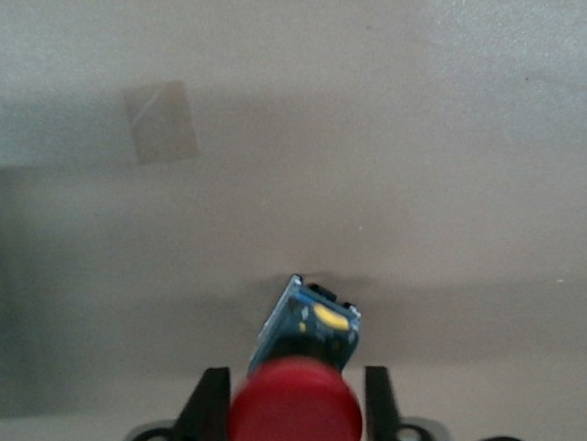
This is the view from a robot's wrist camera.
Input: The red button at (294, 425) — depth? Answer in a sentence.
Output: The distance between the lens and the red button at (294, 425) is 5.7 inches.
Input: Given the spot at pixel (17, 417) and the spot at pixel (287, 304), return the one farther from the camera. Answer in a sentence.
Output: Seen from the camera, of the spot at pixel (17, 417) and the spot at pixel (287, 304) the further one is the spot at pixel (17, 417).
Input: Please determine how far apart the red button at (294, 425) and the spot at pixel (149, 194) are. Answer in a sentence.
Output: From the red button at (294, 425) to the spot at pixel (149, 194) it is 4.3 inches.
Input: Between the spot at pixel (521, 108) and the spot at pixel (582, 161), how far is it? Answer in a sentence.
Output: Between the spot at pixel (582, 161) and the spot at pixel (521, 108), the distance is 1.3 inches.
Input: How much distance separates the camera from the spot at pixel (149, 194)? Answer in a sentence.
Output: The distance between the lens and the spot at pixel (149, 194) is 8.2 inches.
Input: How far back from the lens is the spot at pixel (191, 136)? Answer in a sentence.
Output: The camera sees the spot at pixel (191, 136) at a depth of 7.9 inches.
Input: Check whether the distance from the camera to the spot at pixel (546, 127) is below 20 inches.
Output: Yes
